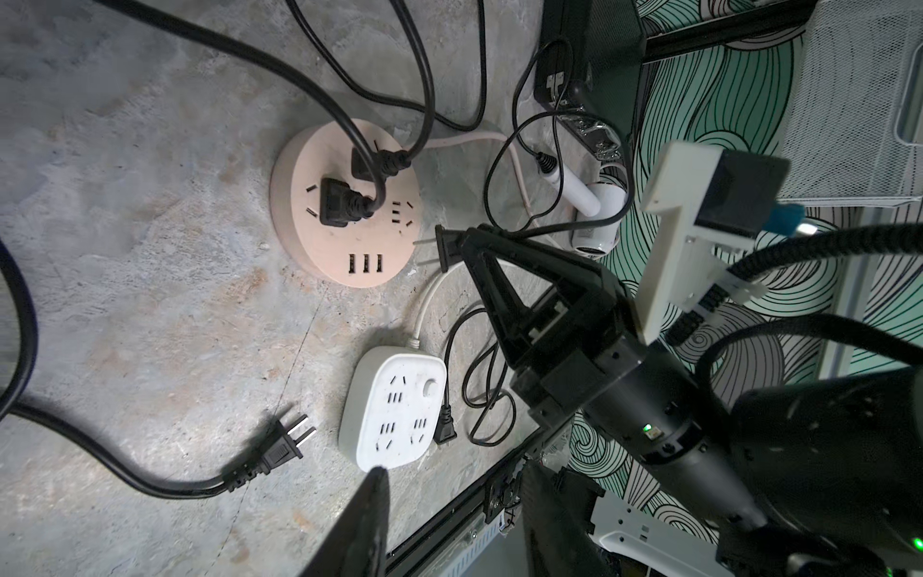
<question>How much farther forward along the tool axis is the black plug seen at column 277, row 449 than the fingertips?</question>
<answer>90 mm</answer>
<question>In which direction and by how much should the end effector translate sideways to align with the black plug seen at column 277, row 449?</question>
<answer>left: 122 mm</answer>
